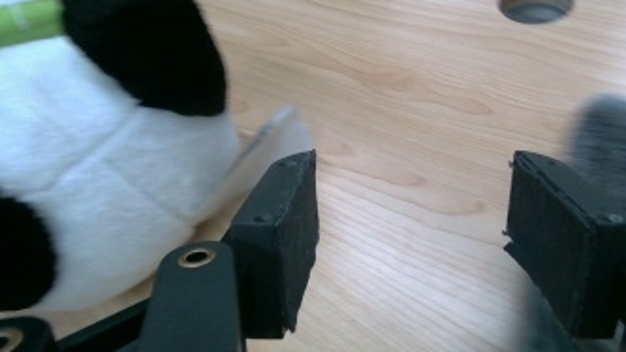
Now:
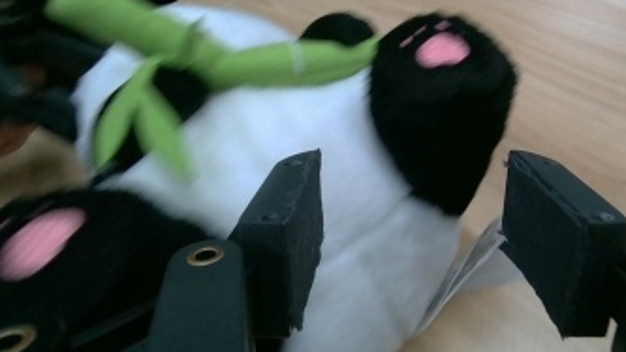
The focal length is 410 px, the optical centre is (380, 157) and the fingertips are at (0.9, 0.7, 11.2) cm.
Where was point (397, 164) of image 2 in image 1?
[122, 85]
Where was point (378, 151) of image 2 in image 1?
[103, 78]
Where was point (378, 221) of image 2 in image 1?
[112, 130]
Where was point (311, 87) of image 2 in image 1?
[48, 36]
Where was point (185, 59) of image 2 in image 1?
out of view
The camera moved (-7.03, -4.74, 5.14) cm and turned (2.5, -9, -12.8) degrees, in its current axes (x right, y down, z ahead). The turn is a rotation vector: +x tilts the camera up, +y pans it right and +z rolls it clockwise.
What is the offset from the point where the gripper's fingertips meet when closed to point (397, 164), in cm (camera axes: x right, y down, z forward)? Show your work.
Same point in image 1: (122, 85)
Lens distortion: small
With the camera's turn undone = (122, 85) rotated by (-2.5, 9, 12.8) degrees = (224, 64)
Disparity in x = 224 - 397 = -173 px
Pixels from centre = 224 - 380 = -156 px
Depth = (focal length · move right - pixels from centre · move ahead) / disparity = (410 · (-7.03) - (-156) · 5.14) / (-173) = (-2882.3 - (-801.84)) / (-173) = -2080.46 / (-173) = 12.0 cm
Right of the camera = (x - centre x) · depth / focal length = (397 - 380) · 12.0 / 410 = 0.5 cm
Down from the camera = (y - centre y) · depth / focal length = (164 - 157) · 12.0 / 410 = 0.2 cm
Offset = (right, down, depth) - fingertips = (0.5, 0.2, 12.0) - (0.9, 0.7, 11.2) = (-0.4, -0.5, 0.8) cm
Is that point where the fingertips would close? maybe
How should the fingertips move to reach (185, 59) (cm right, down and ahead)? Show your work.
Same point in image 1: out of view, so can't triangulate
Depth ≈ 13.4 cm
Right of the camera = (x - centre x) · depth / focal length = (185 - 380) · 13.4 / 410 = -6.4 cm
Down from the camera = (y - centre y) · depth / focal length = (59 - 157) · 13.4 / 410 = -3.2 cm
Offset = (right, down, depth) - fingertips = (-6.4, -3.2, 13.4) - (0.9, 0.7, 11.2) = (-7.3, -3.9, 2.2) cm
Is that point where the fingertips would close? no
